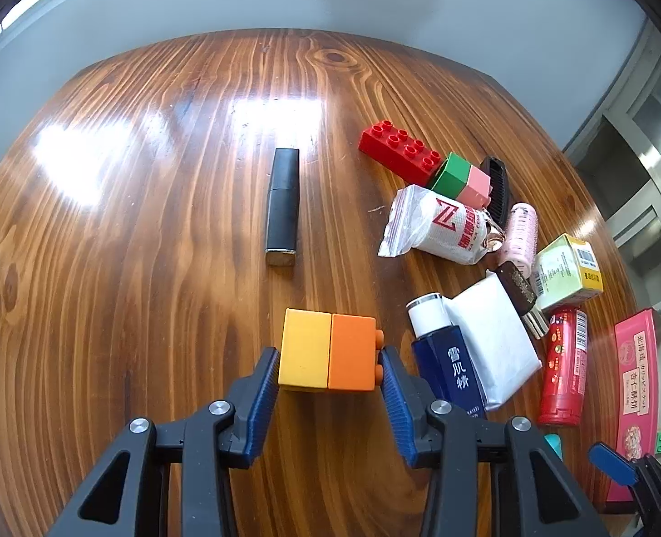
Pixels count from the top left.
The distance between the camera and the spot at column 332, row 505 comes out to 0.101 m.
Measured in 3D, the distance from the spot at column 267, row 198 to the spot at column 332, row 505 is 0.173 m.
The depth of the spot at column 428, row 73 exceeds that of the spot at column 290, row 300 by 0.216 m.
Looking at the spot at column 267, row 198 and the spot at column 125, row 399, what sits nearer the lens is the spot at column 125, row 399.
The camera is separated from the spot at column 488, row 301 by 0.148 m.
